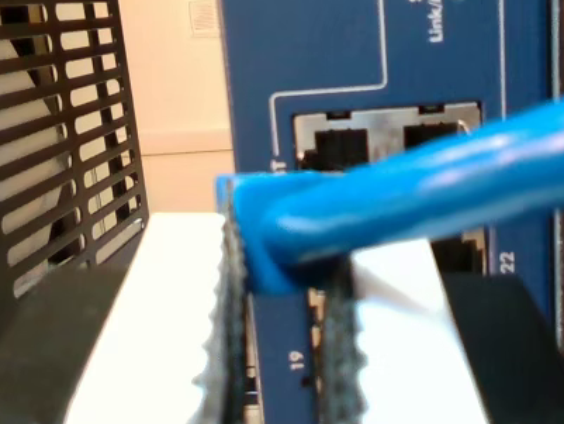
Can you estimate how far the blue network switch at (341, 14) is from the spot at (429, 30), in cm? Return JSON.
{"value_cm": 1.3}
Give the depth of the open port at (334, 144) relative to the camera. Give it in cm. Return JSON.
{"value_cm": 12.7}
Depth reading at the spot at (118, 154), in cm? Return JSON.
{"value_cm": 53.0}
